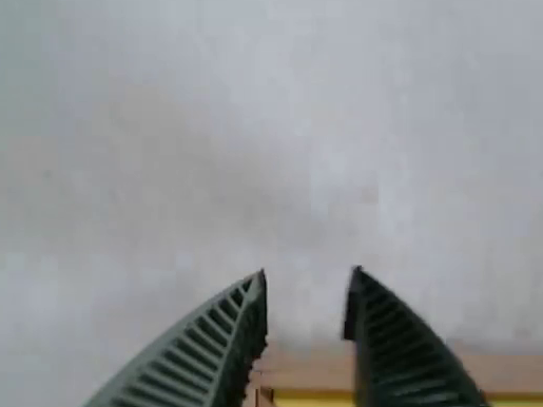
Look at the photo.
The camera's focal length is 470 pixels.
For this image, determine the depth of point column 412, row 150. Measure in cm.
Estimated at 13.9 centimetres.
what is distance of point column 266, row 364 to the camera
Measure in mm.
141 millimetres.
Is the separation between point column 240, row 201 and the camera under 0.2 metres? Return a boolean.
True
